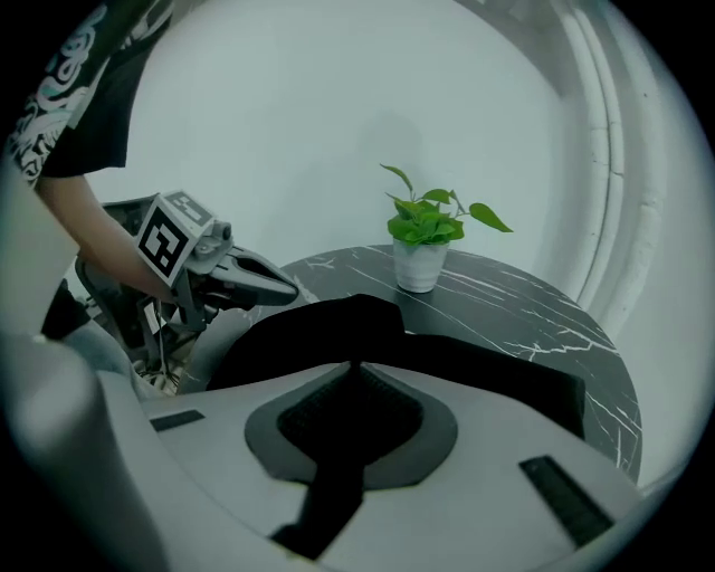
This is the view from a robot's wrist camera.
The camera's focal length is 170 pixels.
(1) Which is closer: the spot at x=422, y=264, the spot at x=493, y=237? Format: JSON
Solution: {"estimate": "spot at x=422, y=264"}
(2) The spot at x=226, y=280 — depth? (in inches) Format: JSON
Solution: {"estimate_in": 6.0}
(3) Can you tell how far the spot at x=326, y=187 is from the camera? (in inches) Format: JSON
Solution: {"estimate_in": 22.4}
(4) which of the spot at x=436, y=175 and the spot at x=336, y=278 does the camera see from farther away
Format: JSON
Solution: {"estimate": "spot at x=436, y=175"}
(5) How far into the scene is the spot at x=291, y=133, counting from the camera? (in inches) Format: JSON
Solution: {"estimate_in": 18.6}
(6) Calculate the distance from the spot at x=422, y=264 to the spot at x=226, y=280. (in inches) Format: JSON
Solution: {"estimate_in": 11.0}
